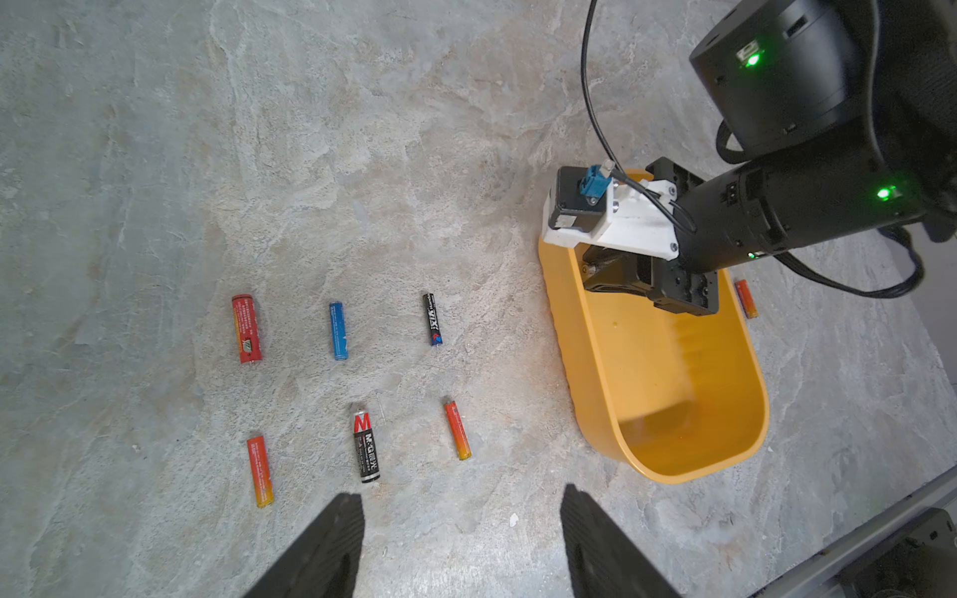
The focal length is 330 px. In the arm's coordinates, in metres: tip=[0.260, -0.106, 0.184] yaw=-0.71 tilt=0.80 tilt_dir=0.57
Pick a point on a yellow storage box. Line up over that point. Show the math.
Yellow storage box: pixel (673, 383)
Where the gripper would land: (402, 448)
Gap right in the picture ≈ 0.268 m
Gap up in the picture ≈ 0.051 m
Picture right, in the arm's axes = (cos(yaw), sin(yaw)) = (cos(-0.71), sin(-0.71)) = (0.758, -0.652)
Picture up, in the arm's axes = (-sin(yaw), cos(yaw)) = (0.652, 0.758)
Move = gap right × picture right + gap up × picture up = 0.268 × (0.758, -0.652) + 0.051 × (0.652, 0.758) = (0.236, -0.136) m
Target = tip + move = (0.260, -0.106) + (0.236, -0.136) = (0.496, -0.242) m
Distance to move = √(0.236² + (-0.136)²) = 0.272 m
Already lined up (within 0.02 m)? 0.272 ≥ 0.02, so no
